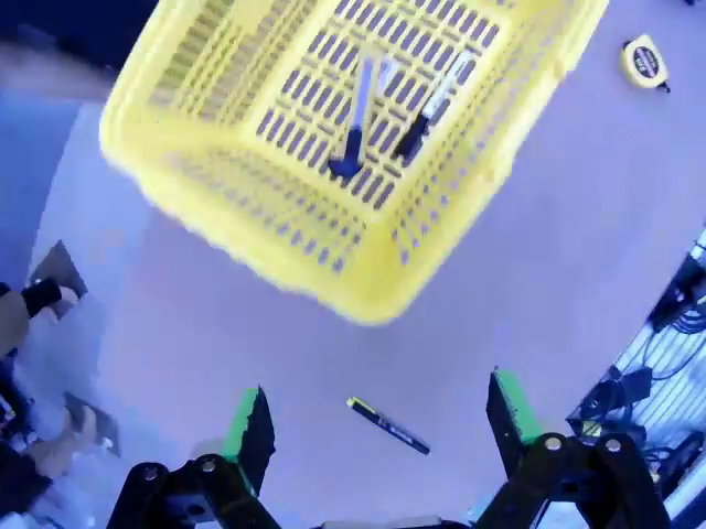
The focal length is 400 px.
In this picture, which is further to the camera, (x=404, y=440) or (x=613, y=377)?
(x=613, y=377)

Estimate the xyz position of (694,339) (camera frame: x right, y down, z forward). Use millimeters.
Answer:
(645, 136, 546)

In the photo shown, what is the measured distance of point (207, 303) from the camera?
1.547 ft

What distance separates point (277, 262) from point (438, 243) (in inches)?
3.94

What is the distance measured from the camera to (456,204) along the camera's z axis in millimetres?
232

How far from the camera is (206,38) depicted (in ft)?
0.874

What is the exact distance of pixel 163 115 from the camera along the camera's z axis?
11.20 inches

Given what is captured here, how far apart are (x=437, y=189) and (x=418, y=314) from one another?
18.5 centimetres

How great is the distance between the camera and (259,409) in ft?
0.421

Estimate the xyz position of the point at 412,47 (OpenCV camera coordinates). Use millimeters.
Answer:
(62, -230, 372)

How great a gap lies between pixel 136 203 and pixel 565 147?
1.487 m

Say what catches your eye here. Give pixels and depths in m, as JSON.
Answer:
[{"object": "black-capped white marker", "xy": [438, 101], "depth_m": 0.378}, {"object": "slim utility knife", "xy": [359, 110], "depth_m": 0.385}, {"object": "bright yellow plastic lattice basket", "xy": [245, 215], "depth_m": 0.270}]

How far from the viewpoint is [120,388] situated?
0.527m

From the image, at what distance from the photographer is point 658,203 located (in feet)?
1.245

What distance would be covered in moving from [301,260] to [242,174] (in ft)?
0.392

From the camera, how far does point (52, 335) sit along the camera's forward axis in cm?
158.9

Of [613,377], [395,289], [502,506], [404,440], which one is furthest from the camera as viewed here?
[613,377]

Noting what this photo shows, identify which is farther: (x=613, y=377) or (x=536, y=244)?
(x=613, y=377)
